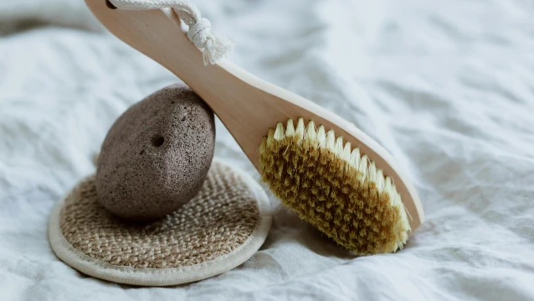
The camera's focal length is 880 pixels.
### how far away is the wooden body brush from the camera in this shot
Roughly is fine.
19 inches.

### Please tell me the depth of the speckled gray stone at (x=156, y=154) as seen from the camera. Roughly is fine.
19 inches.

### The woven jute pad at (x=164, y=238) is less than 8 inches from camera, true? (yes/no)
No.

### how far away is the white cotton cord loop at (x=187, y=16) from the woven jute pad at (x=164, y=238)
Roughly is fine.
5 inches.

